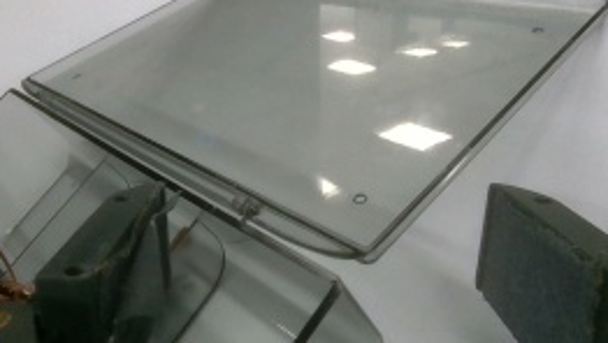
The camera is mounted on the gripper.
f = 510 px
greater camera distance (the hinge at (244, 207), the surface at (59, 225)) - the surface at (59, 225)
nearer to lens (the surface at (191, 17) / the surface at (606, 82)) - the surface at (606, 82)
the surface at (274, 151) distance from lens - 184 mm
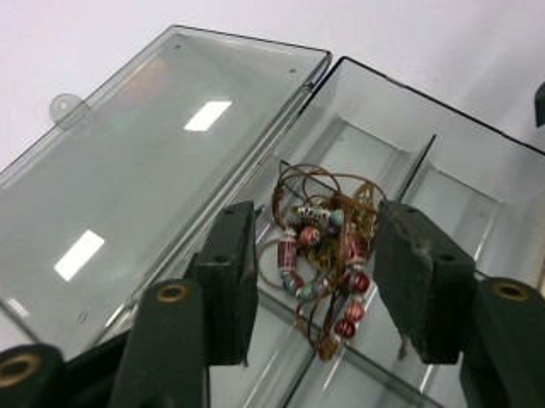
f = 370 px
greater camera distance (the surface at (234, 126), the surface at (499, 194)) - the surface at (234, 126)
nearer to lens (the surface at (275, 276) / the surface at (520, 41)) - the surface at (275, 276)
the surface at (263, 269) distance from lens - 186 mm
